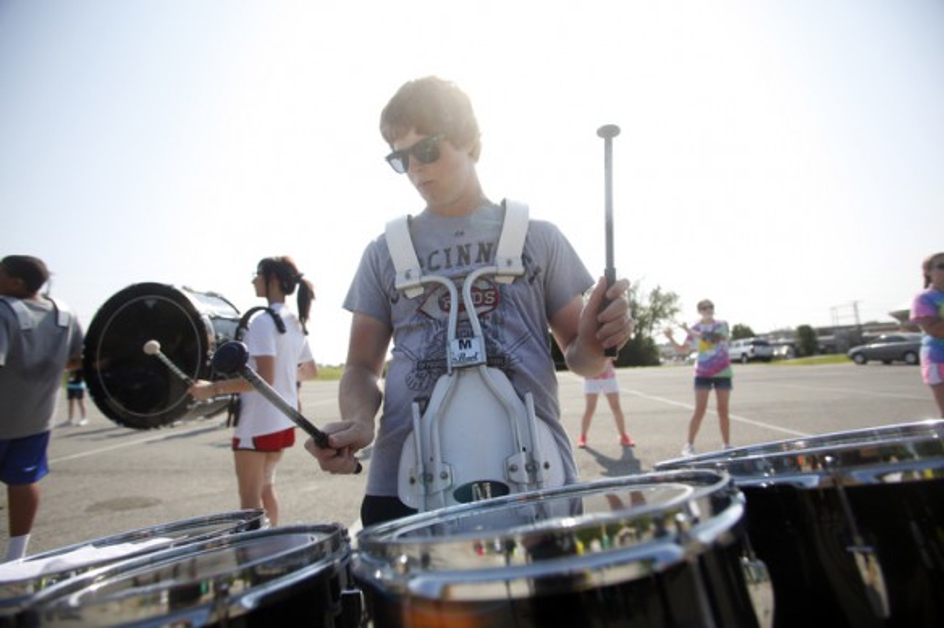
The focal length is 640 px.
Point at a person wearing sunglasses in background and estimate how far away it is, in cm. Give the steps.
Pixel: (422, 322)
Endpoints: (409, 512), (467, 99)
Span in the image = √((467 − 409)² + (512 − 99)²) = 417 px
Actual span ≈ 75.4 cm
Distance = focal length × actual span ÷ span in the image = 640 × 75.4 ÷ 417 = 115.7 cm
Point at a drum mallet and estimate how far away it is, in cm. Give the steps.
Pixel: (608, 200)
Endpoints: (608, 125), (610, 355)
Span in the image = √((610 − 608)² + (355 − 125)²) = 230 px
Actual span ≈ 35.8 cm
Distance = focal length × actual span ÷ span in the image = 640 × 35.8 ÷ 230 = 99.6 cm
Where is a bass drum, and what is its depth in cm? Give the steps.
Pixel: (146, 373)
Endpoints: (101, 409), (214, 293)
Span in the image = √((214 − 101)² + (409 − 293)²) = 162 px
Actual span ≈ 73.9 cm
Distance = focal length × actual span ÷ span in the image = 640 × 73.9 ÷ 162 = 292.0 cm
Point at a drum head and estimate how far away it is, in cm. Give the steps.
Pixel: (550, 536)
Endpoints: (356, 569), (741, 504)
Span in the image = √((741 − 356)² + (569 − 504)²) = 390 px
Actual span ≈ 36.4 cm
Distance = focal length × actual span ÷ span in the image = 640 × 36.4 ÷ 390 = 59.7 cm
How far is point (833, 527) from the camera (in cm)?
71.3
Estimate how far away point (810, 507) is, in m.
0.73
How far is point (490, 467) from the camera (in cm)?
99.8
